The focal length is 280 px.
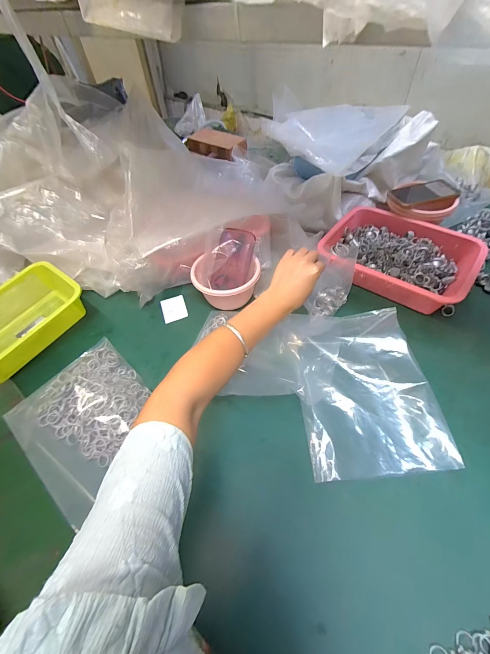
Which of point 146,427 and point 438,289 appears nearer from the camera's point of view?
point 146,427

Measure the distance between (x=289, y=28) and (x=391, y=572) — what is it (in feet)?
2.090

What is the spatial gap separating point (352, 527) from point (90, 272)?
74.6cm

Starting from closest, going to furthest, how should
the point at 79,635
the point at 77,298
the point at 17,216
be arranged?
the point at 79,635 → the point at 77,298 → the point at 17,216

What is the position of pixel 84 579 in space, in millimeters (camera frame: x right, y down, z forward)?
(-100, 157, 174)

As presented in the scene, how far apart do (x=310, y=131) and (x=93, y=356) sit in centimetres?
73.8

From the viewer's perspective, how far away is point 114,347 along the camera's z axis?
23.27 inches

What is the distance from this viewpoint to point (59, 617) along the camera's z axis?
14.2 centimetres

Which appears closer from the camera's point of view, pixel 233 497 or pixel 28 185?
pixel 233 497

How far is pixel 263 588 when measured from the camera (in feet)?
1.206

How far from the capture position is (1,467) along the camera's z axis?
3.972 feet

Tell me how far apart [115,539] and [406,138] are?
893 millimetres

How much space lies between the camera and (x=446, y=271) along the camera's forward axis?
610mm

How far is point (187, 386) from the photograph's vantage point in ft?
1.038

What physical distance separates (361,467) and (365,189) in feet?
2.070

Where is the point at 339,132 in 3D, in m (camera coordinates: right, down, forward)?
(0.240, -0.496, 0.708)

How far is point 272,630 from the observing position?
13.43 inches

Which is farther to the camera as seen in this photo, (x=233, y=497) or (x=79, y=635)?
(x=233, y=497)

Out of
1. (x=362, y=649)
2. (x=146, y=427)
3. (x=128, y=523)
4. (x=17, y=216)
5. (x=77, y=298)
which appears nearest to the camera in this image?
(x=128, y=523)

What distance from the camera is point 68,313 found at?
1.951 feet

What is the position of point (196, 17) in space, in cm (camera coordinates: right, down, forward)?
(-5.7, -36.5, 32.8)

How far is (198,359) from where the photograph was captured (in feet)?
1.098

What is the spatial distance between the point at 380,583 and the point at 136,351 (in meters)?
0.534
